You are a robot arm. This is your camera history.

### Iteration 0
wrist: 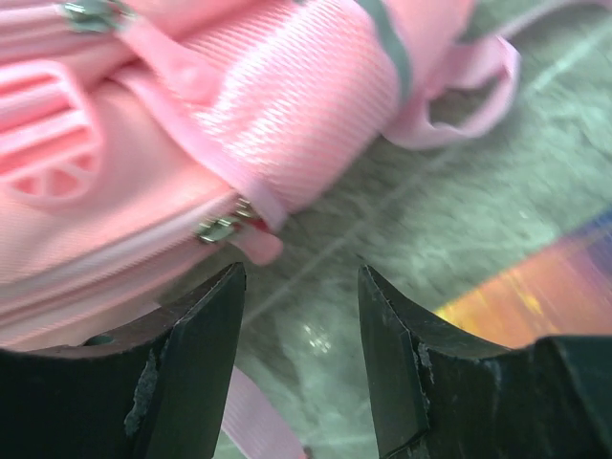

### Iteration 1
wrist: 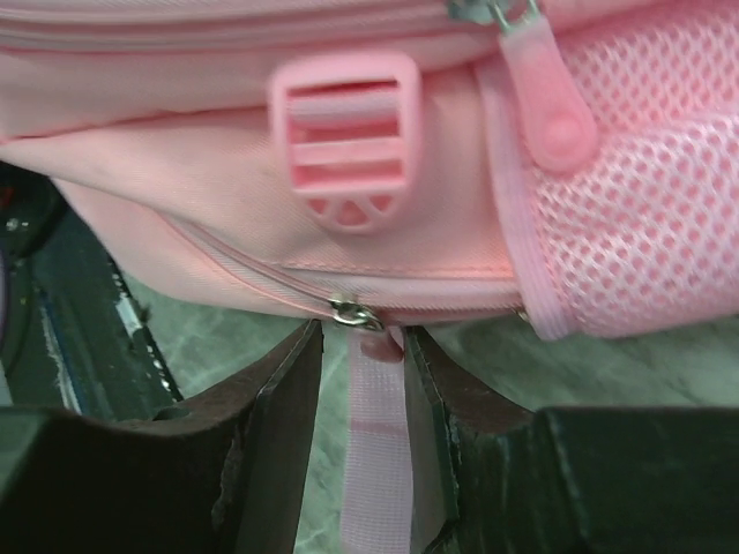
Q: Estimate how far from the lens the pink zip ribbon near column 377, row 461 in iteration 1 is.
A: The pink zip ribbon near column 377, row 461 in iteration 1 sits 170 millimeters from the camera.
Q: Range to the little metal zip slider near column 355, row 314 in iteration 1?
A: Measured from the camera, the little metal zip slider near column 355, row 314 in iteration 1 is 124 millimeters away.
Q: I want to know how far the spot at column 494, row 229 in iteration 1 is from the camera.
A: The spot at column 494, row 229 in iteration 1 has a depth from the camera of 104 millimeters.
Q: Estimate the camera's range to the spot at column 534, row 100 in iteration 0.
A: By my estimate, the spot at column 534, row 100 in iteration 0 is 194 millimeters from the camera.
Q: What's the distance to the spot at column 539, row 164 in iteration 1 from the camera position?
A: Measured from the camera, the spot at column 539, row 164 in iteration 1 is 92 millimeters away.
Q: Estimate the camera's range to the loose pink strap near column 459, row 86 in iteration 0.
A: In camera coordinates, the loose pink strap near column 459, row 86 in iteration 0 has a depth of 201 millimeters.
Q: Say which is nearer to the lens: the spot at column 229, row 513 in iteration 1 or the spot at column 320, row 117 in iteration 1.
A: Out of the spot at column 229, row 513 in iteration 1 and the spot at column 320, row 117 in iteration 1, closest to the camera is the spot at column 229, row 513 in iteration 1.
